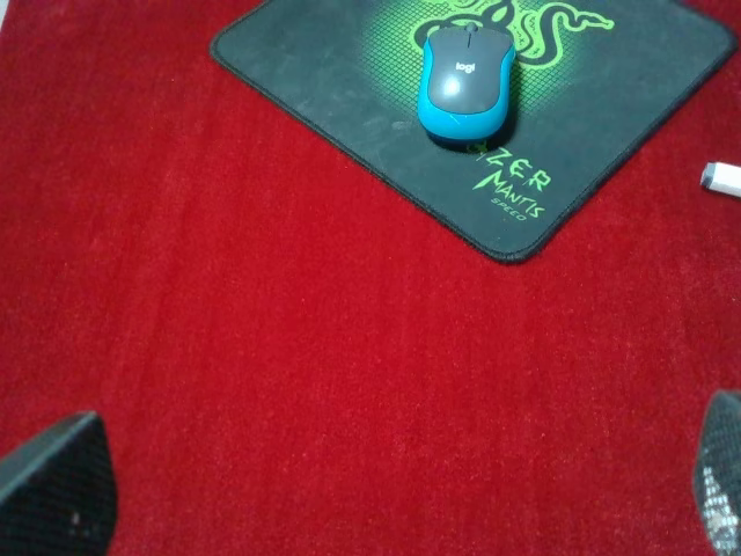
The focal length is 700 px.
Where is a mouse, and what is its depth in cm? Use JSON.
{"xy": [467, 58], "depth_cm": 42.3}
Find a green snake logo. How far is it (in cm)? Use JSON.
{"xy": [534, 29], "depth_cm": 48.5}
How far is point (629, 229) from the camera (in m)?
0.406
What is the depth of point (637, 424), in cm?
11.6
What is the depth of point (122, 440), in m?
0.353
